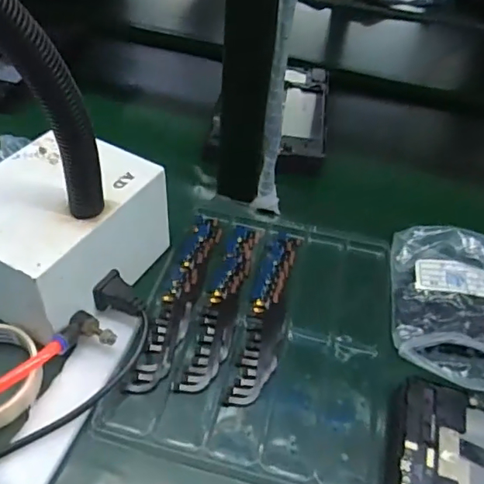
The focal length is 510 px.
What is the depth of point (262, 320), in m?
0.473
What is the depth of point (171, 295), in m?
0.479
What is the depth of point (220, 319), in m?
0.480
